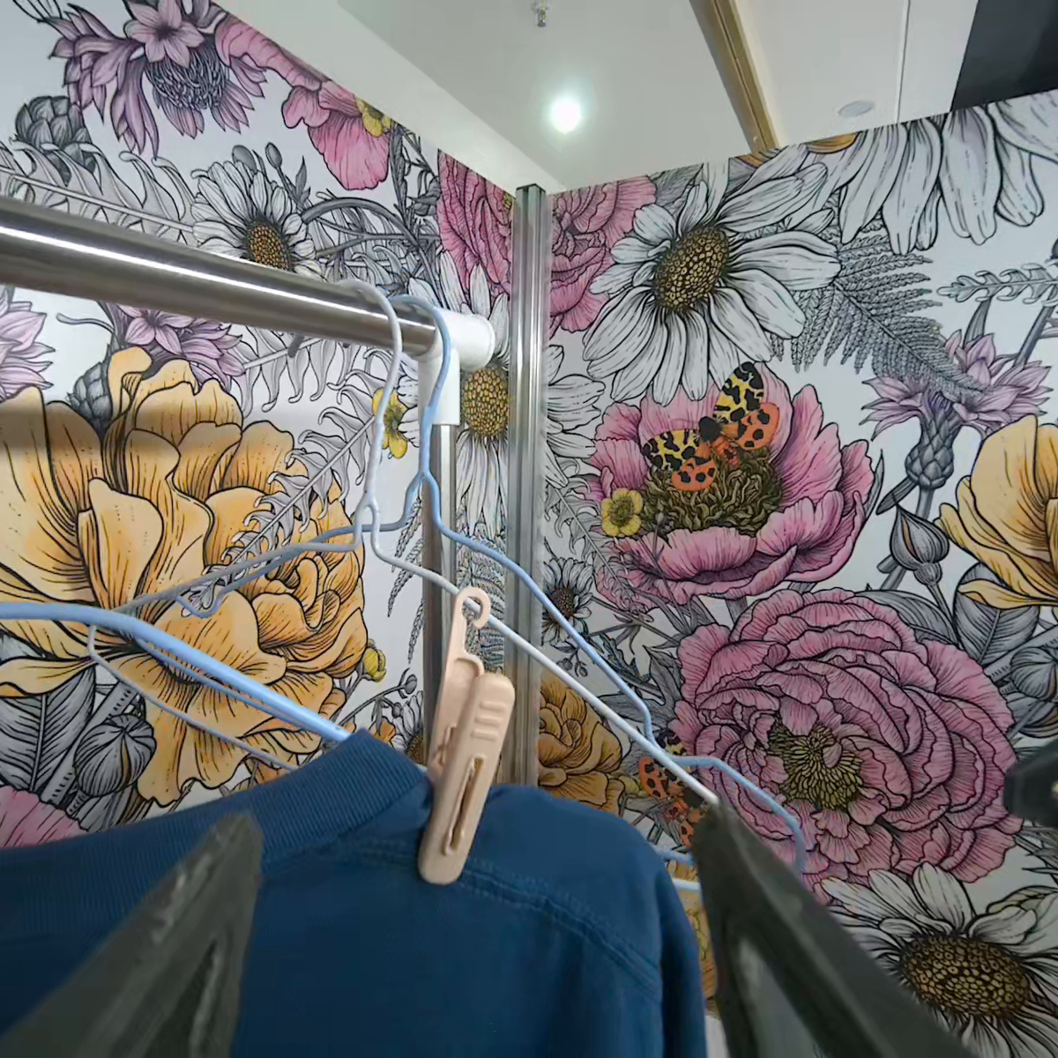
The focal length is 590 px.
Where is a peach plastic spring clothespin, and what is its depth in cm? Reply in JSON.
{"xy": [476, 699], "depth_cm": 16.5}
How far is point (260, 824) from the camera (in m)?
0.157
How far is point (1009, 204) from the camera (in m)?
0.548
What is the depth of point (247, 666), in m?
0.488
